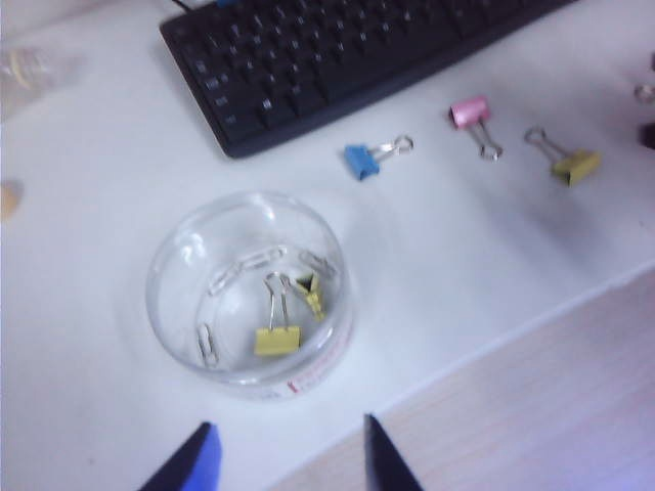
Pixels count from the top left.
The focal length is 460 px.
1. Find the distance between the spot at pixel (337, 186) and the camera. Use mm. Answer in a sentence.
The distance from the camera to the spot at pixel (337, 186) is 323 millimeters.
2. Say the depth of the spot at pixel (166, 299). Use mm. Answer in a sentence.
In this image, the depth of the spot at pixel (166, 299) is roughly 237 millimeters.
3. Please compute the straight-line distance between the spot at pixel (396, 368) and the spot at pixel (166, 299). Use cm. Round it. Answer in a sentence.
Measured in 3D, the distance from the spot at pixel (396, 368) to the spot at pixel (166, 299) is 13 centimeters.
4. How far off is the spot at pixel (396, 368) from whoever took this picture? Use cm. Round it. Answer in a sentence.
From the lens, the spot at pixel (396, 368) is about 26 centimeters away.
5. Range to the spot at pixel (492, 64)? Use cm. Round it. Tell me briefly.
The depth of the spot at pixel (492, 64) is 36 centimeters.
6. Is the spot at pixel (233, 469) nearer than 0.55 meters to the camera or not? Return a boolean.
true
